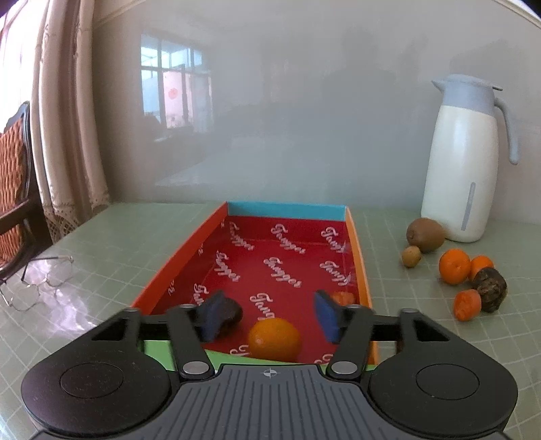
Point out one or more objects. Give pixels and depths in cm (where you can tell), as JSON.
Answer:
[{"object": "red tray", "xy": [359, 257], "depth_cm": 21.0}, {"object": "small orange fruit", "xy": [343, 298]}, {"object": "grey lid", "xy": [469, 93]}, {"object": "orange mandarin", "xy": [275, 339], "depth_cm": 16.6}, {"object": "small brown fruit", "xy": [411, 256], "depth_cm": 27.1}, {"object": "dark fruit", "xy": [233, 316], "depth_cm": 19.3}]

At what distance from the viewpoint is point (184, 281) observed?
0.773 ft

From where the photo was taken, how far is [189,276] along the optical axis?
245mm

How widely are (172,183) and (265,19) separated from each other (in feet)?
1.343

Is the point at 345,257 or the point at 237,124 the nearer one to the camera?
the point at 345,257

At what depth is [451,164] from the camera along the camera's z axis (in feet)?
0.958

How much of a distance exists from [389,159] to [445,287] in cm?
26.7

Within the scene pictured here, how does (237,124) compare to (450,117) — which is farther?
(237,124)

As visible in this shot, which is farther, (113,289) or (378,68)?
(378,68)

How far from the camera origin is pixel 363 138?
1.356 feet

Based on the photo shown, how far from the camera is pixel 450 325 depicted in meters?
0.191

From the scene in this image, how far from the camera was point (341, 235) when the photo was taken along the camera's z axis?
32.8 cm

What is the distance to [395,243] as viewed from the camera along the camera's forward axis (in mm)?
333

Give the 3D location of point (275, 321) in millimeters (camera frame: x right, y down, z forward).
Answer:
(4, 65, 181)

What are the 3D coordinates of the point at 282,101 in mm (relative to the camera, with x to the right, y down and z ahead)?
(22, -241, 418)

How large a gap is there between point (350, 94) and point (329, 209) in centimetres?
23.5

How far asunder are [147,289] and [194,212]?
0.297 metres

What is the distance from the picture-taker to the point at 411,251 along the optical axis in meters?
0.272
